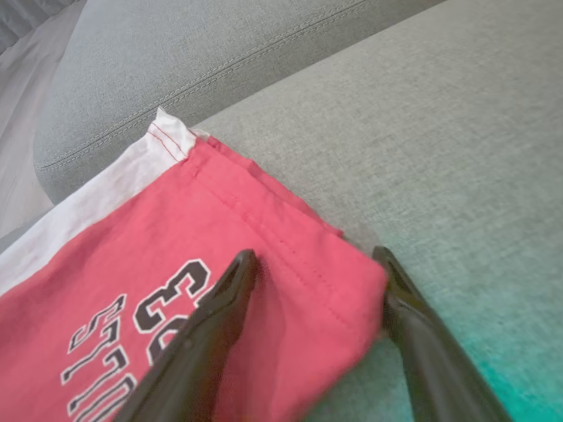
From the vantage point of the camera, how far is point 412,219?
0.106 metres

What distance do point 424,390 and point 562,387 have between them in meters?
0.043

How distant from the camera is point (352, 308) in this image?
0.084m

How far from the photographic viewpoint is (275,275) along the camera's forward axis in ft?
0.342

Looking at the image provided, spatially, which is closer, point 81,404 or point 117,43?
point 81,404

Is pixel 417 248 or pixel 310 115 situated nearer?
pixel 417 248

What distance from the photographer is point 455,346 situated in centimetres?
6.1

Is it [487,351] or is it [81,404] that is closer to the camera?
[487,351]

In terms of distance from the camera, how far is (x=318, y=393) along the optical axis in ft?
0.256

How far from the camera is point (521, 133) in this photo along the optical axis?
11.0cm

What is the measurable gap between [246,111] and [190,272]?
11.5 centimetres

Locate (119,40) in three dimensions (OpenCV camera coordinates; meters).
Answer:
(-0.198, -0.210, 0.385)

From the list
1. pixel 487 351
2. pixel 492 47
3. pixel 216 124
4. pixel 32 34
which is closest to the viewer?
pixel 487 351

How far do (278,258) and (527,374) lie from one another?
0.083 metres

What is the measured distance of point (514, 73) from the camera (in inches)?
5.10

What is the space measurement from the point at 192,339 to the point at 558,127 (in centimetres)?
15.2

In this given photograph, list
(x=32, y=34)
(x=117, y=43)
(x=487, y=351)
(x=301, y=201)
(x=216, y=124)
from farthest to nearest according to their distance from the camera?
1. (x=32, y=34)
2. (x=117, y=43)
3. (x=216, y=124)
4. (x=301, y=201)
5. (x=487, y=351)

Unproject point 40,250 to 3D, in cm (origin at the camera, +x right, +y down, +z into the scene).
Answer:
(-12.7, 2.1, 16.0)

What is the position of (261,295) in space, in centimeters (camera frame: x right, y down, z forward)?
(-0.7, 3.0, 10.3)

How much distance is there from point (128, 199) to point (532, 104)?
0.199 m

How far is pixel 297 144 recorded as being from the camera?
0.505ft

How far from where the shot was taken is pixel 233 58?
0.315m

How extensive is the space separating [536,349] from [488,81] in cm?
12.1
